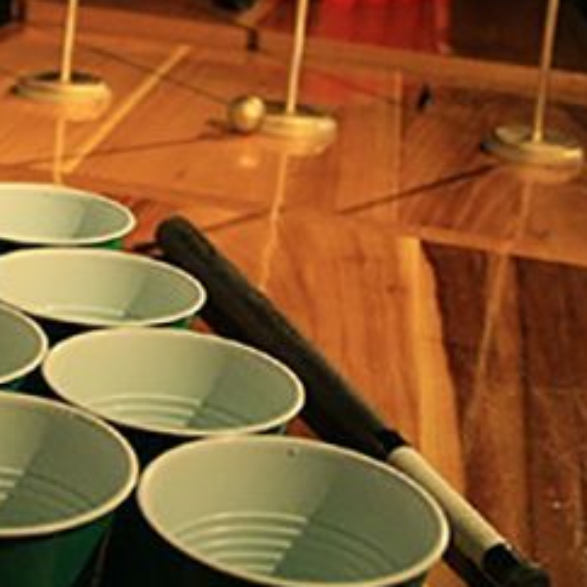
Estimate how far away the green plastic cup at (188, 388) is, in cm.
78.9
